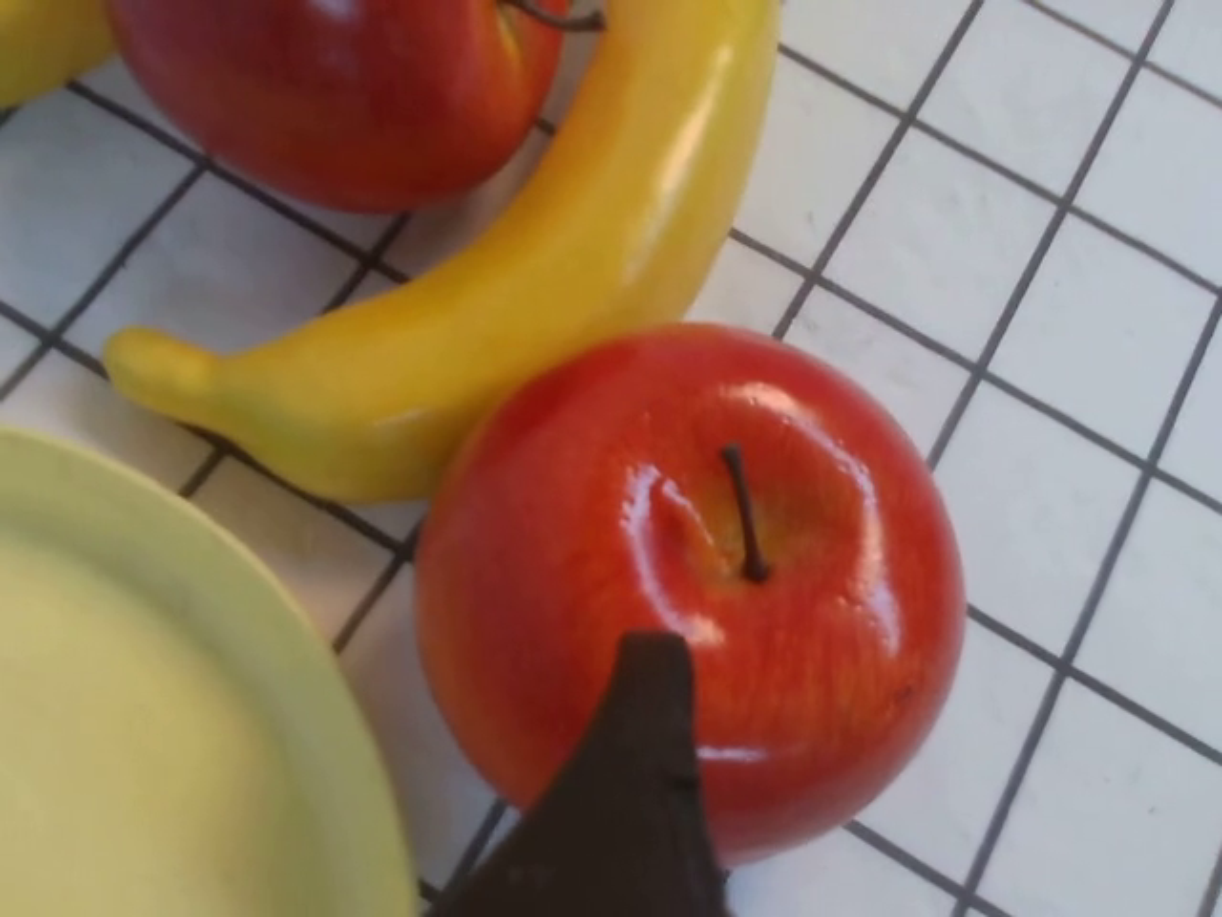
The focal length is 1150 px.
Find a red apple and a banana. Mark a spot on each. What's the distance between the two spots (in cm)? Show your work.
Red apple: pixel (350, 104), depth ≈ 18.4 cm
Banana: pixel (358, 405), depth ≈ 19.1 cm
Gap in the image plane ≈ 4.7 cm
Depth gap = 19.1 - 18.4 = 0.7 cm
Total distance = √(gap in the image plane² + depth gap²) = √(4.7² + 0.7²) = 4.8 cm
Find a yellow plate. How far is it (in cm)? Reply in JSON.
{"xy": [193, 772], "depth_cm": 19.8}
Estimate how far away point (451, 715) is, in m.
0.17
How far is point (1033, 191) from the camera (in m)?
0.25
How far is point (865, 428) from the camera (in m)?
0.16
